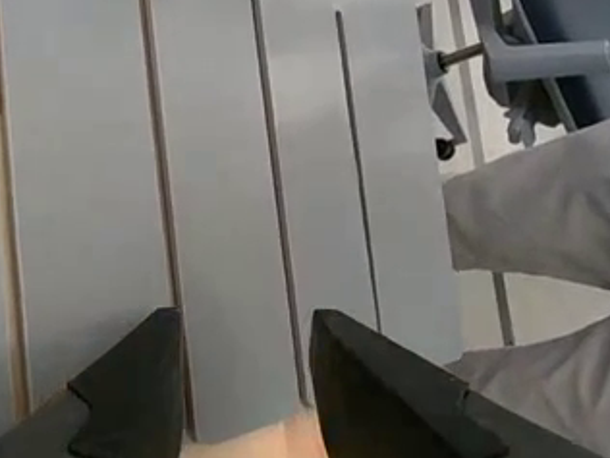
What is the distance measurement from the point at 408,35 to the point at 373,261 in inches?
2.80

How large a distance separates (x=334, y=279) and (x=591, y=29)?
1182 mm

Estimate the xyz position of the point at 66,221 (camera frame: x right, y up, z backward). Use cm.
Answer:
(-3.9, 0.1, -9.6)

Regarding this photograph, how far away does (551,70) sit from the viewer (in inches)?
46.11

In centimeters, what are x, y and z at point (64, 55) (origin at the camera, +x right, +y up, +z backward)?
(-4.0, 2.9, -10.0)

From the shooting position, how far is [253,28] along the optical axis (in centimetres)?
13.8

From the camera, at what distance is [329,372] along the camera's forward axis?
96mm

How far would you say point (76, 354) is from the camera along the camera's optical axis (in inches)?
3.73

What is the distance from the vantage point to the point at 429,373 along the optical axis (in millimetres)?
82

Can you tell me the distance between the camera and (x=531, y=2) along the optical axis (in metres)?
1.170

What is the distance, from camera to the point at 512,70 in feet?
3.902

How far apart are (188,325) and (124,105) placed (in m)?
0.042

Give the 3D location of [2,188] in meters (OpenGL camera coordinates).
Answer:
(-0.046, 0.006, -0.089)

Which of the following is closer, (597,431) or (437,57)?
(597,431)

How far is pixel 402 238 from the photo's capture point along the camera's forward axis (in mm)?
173

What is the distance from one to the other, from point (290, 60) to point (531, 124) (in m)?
1.271

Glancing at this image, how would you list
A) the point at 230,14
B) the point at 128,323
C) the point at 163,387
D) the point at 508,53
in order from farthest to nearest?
the point at 508,53
the point at 230,14
the point at 128,323
the point at 163,387

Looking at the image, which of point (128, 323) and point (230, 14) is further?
point (230, 14)

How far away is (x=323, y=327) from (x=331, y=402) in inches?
0.45

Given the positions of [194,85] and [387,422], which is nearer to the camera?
[387,422]

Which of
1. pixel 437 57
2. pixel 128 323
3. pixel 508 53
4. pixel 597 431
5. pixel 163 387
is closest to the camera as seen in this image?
pixel 163 387

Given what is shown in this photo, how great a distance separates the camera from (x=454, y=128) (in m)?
1.817

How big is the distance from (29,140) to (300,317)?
0.070m
